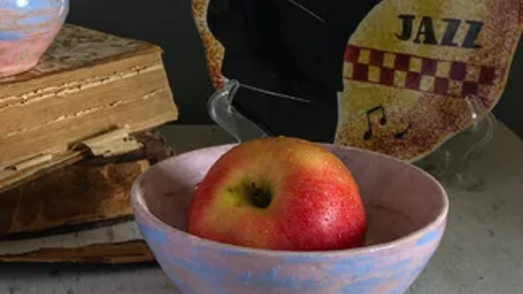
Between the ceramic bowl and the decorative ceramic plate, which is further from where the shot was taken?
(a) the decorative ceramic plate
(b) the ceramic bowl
a
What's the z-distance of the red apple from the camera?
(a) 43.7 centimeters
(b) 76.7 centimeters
b
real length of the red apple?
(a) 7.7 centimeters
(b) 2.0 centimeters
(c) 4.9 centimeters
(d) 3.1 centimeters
a
